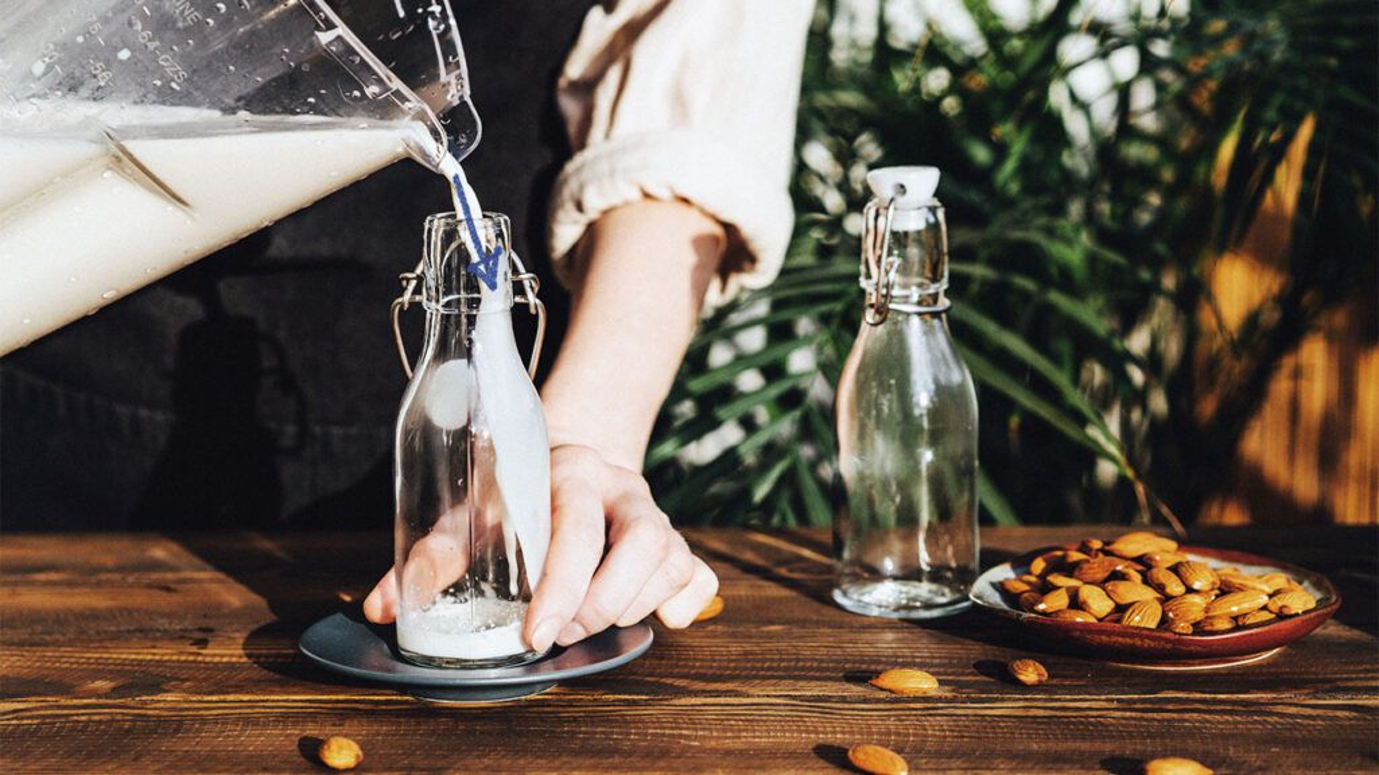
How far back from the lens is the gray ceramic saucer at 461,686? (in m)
About 0.834 meters from the camera.
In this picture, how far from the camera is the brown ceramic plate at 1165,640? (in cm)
Somewhere near 87.7 centimeters.
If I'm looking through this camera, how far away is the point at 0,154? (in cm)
I'd estimate 81.0 centimeters.
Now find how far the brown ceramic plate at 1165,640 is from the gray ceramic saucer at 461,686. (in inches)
Somewhere around 12.2 inches.
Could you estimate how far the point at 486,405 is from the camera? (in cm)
Estimated at 87.4 centimeters.
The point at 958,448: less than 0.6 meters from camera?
No.
